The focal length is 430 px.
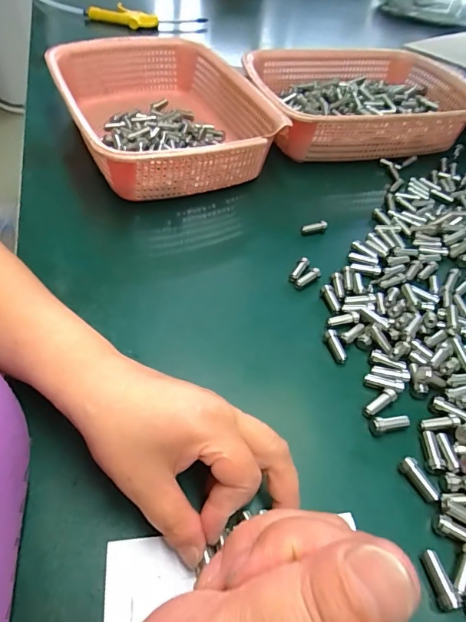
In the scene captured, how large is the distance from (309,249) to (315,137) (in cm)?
15.0

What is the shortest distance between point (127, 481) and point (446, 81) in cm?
65.4

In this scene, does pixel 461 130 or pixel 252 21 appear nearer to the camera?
pixel 461 130

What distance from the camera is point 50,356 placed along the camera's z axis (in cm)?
24.1

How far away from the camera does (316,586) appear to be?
10.8 cm

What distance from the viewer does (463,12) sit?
3.067 feet

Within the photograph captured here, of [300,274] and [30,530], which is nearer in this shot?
[30,530]

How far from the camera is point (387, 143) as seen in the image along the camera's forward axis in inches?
20.58

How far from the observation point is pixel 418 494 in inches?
11.08

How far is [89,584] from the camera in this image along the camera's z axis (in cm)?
23.3

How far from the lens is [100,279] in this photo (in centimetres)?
37.2

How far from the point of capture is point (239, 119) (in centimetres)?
53.6

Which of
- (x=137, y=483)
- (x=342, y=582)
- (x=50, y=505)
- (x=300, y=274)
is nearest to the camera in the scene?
(x=342, y=582)

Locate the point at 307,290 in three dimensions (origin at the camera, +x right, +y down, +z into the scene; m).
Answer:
(0.066, -0.019, 0.388)

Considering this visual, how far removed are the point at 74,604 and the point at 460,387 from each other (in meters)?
0.282

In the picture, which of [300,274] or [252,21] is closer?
[300,274]

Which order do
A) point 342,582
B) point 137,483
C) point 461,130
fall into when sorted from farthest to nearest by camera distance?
point 461,130 > point 137,483 > point 342,582

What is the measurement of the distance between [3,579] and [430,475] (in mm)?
244

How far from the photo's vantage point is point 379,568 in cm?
10.7

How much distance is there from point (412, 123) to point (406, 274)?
21.7 cm

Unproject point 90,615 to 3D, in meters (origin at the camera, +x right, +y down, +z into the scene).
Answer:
(-0.071, 0.150, 0.224)

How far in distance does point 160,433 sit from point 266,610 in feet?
0.407

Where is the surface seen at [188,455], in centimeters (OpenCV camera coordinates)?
(-2.3, 7.3, 22.6)
